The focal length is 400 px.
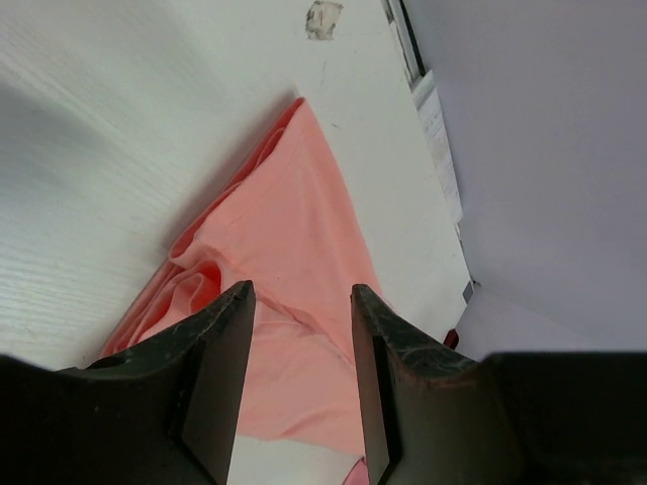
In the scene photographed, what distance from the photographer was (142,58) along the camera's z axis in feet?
0.541

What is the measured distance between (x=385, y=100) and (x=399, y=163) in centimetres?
7.7

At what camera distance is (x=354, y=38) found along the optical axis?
0.260 meters

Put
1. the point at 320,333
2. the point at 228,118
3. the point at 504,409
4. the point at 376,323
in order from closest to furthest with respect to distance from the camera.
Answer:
the point at 504,409 < the point at 376,323 < the point at 228,118 < the point at 320,333

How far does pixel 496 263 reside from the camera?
755 mm

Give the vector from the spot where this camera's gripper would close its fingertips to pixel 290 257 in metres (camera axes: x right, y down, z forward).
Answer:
(-0.013, -0.009, 0.140)

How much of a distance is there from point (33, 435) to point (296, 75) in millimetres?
228

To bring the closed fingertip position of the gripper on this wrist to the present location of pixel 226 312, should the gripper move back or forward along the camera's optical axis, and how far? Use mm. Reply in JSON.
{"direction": "back", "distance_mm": 36}

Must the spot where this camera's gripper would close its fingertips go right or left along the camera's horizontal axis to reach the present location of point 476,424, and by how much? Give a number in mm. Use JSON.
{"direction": "right", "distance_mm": 24}

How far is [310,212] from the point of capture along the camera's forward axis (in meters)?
0.286

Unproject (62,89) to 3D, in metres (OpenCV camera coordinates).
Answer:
(-0.096, -0.059, 0.148)

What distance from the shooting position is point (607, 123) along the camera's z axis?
0.309 meters

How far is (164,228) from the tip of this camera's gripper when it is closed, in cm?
9.8

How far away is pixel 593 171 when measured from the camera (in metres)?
0.367

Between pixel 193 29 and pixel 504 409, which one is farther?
pixel 193 29

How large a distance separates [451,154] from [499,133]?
0.324 feet

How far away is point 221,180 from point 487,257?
65.5 cm

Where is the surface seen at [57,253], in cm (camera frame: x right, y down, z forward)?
(-11.3, 0.3, 17.1)

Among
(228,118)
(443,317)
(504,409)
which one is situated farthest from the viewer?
(443,317)

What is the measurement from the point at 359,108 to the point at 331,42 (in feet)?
0.196

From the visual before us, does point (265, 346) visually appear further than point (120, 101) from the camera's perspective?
Yes

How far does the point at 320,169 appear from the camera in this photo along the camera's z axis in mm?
276

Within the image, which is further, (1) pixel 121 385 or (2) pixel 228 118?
(2) pixel 228 118

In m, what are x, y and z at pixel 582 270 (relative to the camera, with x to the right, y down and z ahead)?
(0.392, 0.035, 0.577)

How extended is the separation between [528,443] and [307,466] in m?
0.565

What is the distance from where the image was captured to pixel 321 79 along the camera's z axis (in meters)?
0.252

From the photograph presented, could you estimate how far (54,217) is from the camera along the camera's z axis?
16.4 centimetres
